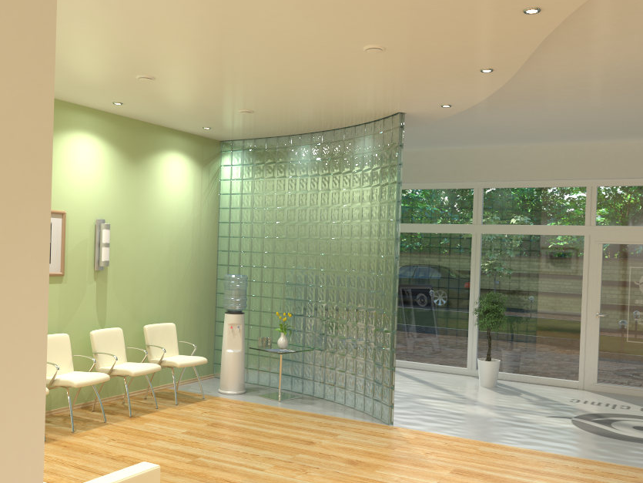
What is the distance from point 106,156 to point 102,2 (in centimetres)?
373

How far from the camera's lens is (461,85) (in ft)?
19.9

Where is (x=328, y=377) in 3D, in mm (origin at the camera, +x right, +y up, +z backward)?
(86, -1678, -8404)

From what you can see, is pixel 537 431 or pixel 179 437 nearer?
pixel 179 437

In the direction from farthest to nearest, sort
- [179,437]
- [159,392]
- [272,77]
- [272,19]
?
[159,392] → [179,437] → [272,77] → [272,19]

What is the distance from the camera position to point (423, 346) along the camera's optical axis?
430 inches

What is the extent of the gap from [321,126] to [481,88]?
2587 mm

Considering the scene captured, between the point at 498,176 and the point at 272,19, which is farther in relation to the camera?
the point at 498,176

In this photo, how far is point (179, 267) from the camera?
29.4 ft

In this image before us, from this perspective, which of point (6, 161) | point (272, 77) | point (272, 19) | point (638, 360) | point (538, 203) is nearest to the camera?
point (6, 161)

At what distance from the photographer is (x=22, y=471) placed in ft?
7.23

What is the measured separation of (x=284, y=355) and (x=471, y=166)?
4148 mm

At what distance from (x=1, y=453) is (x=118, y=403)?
19.7ft

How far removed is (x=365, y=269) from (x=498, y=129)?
2.72 m

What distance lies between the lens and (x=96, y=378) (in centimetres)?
684

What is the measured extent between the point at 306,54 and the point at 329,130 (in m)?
3.26

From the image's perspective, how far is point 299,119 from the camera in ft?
26.0

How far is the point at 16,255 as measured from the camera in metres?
2.18

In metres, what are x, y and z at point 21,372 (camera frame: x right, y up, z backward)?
(-0.97, -0.42, -2.19)

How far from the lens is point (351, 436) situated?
267 inches

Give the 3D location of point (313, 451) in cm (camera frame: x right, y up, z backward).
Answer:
(-8, -193, -624)

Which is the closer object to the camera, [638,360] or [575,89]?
[575,89]

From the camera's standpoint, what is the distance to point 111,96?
704 centimetres
